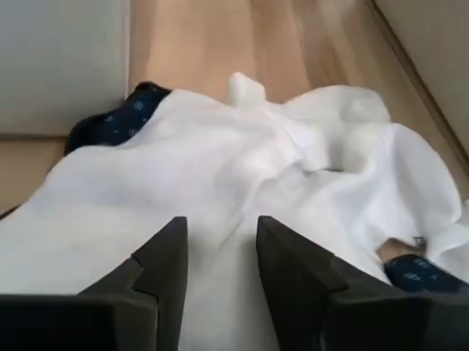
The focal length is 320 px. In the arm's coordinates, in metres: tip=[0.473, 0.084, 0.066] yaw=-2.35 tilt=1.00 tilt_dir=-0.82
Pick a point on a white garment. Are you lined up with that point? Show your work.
White garment: at (196, 209)
Going straight down, the gripper lands at: (216, 237)
Offset right in the picture ≈ -0.007 m
Offset up in the picture ≈ 0.013 m
Picture right, in the arm's axes = (cos(yaw), sin(yaw)) = (cos(-2.35), sin(-2.35)) = (-0.703, -0.711)
Picture up, in the arm's axes = (-sin(yaw), cos(yaw)) = (0.711, -0.703)
Move = offset right × picture right + offset up × picture up = -0.007 × (-0.703, -0.711) + 0.013 × (0.711, -0.703) = (0.014, -0.004) m
Goal = tip + move = (0.473, 0.084) + (0.014, -0.004) = (0.487, 0.080) m
Length of the move = √(0.014² + (-0.004)²) = 0.015 m
Lined up (within 0.02 m)? 0.015 < 0.02, so yes
